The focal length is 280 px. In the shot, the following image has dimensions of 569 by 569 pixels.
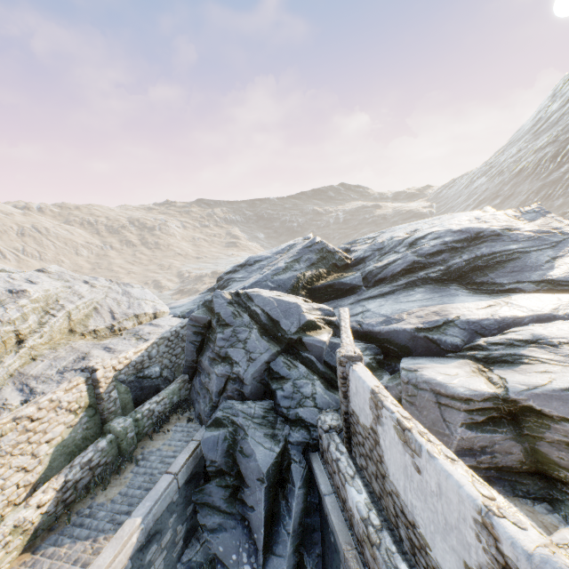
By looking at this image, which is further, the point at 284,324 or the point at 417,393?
the point at 284,324

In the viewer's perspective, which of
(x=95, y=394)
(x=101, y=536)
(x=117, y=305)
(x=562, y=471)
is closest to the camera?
(x=562, y=471)

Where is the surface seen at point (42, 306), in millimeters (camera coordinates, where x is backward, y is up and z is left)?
(-15258, -1168, 12993)

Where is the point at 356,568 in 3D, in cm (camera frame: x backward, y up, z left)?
(-587, -586, -150)

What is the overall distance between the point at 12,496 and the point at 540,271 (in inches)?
832

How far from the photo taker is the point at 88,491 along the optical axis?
337 inches

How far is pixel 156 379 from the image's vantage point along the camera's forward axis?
12.2m

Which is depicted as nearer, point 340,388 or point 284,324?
point 340,388

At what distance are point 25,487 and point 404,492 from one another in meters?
9.82

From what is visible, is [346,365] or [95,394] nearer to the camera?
[346,365]

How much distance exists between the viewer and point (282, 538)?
8273 mm

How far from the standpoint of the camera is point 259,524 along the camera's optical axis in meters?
8.48

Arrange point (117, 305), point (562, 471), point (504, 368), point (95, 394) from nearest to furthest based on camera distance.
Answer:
1. point (562, 471)
2. point (504, 368)
3. point (95, 394)
4. point (117, 305)

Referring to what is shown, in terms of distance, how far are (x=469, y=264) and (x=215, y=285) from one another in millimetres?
18073

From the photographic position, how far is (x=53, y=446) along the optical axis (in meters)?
8.54

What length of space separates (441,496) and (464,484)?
2.27 feet

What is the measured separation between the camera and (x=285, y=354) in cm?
1141

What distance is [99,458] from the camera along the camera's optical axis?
29.5 ft

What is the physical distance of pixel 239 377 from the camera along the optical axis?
1047cm

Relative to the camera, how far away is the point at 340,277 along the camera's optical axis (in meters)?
17.7

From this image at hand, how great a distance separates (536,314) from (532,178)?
304ft

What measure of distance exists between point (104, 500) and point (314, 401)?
6782 mm

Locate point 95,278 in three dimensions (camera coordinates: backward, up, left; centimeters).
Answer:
(-2092, 42, 1389)
